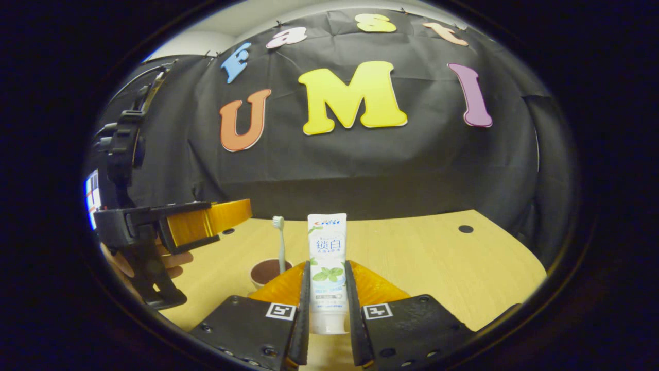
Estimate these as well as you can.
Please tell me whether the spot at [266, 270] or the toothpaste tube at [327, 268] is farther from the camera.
the spot at [266, 270]
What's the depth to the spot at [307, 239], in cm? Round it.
48 cm
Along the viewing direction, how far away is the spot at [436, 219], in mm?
473 mm
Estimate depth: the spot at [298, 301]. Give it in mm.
75 mm
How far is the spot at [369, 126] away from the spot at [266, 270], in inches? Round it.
20 in
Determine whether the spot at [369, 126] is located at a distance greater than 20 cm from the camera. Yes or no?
yes
